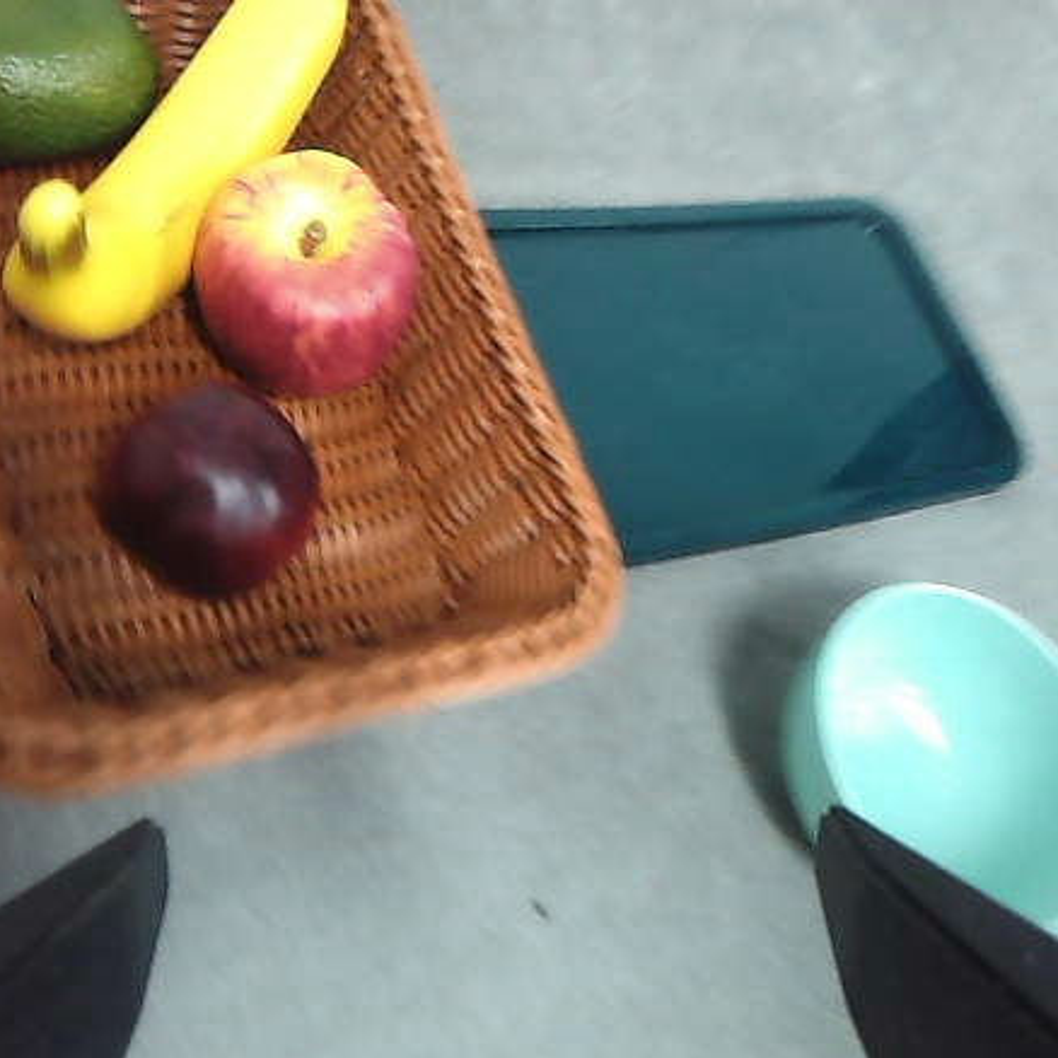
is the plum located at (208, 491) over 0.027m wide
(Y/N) Y
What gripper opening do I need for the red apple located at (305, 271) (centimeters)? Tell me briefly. The red apple located at (305, 271) is approximately 6.9cm in width.
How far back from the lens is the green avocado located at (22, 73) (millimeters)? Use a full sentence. The camera sees the green avocado located at (22, 73) at a depth of 343mm.
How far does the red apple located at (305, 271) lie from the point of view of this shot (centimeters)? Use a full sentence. Relative to the camera, the red apple located at (305, 271) sits at a depth of 32.7cm.
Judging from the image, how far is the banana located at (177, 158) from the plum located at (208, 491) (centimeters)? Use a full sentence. Between the banana located at (177, 158) and the plum located at (208, 491), the distance is 12.3cm.
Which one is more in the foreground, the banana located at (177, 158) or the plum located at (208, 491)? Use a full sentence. The nearer to the camera, of the banana located at (177, 158) and the plum located at (208, 491), is the plum.
